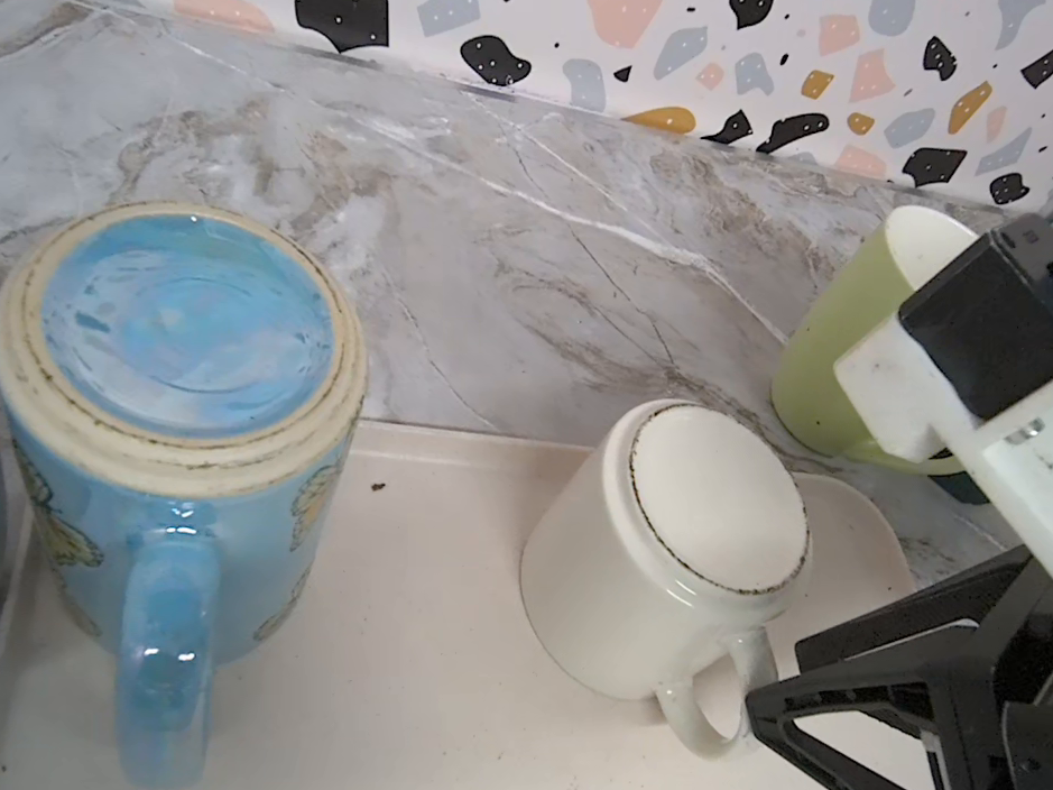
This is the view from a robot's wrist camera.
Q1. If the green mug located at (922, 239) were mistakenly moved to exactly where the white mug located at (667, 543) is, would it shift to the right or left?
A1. left

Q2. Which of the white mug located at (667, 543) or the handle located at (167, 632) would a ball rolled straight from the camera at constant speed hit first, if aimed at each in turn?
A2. the handle

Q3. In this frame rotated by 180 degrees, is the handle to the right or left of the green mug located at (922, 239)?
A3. right

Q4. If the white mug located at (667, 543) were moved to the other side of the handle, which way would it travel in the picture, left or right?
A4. left

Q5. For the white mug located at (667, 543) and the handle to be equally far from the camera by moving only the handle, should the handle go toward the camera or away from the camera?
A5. away from the camera

